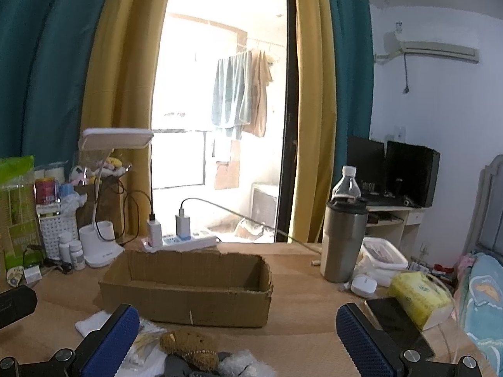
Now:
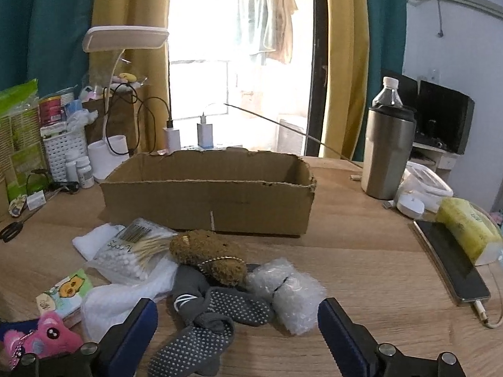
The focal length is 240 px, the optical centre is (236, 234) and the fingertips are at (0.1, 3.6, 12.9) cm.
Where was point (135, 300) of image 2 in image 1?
out of view
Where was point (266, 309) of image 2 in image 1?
out of view
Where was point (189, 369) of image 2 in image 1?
out of view
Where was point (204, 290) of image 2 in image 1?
[188, 374]
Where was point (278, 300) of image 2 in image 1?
out of view
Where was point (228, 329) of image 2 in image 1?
out of view
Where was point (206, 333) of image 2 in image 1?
out of view
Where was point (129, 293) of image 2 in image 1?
out of view
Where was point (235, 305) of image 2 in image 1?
out of view
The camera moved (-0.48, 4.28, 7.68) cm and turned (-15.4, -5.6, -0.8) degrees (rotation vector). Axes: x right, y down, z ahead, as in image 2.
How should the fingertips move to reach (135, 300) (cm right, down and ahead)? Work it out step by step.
Same point in image 1: out of view, so can't triangulate
Depth by eye: about 17.1 cm
Right of the camera: about -8.0 cm
Down from the camera: about 5.1 cm
Offset = (right, down, depth) - fingertips = (-8.0, 5.1, 17.1) - (0.1, 3.6, 12.9) = (-8.1, 1.5, 4.2) cm
Between the fingers? no
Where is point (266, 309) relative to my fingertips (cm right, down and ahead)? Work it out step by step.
Same point in image 1: out of view, so can't triangulate
Depth by eye: about 18.4 cm
Right of the camera: about 2.4 cm
Down from the camera: about 6.0 cm
Offset = (right, down, depth) - fingertips = (2.4, 6.0, 18.4) - (0.1, 3.6, 12.9) = (2.3, 2.4, 5.5) cm
Between the fingers? no
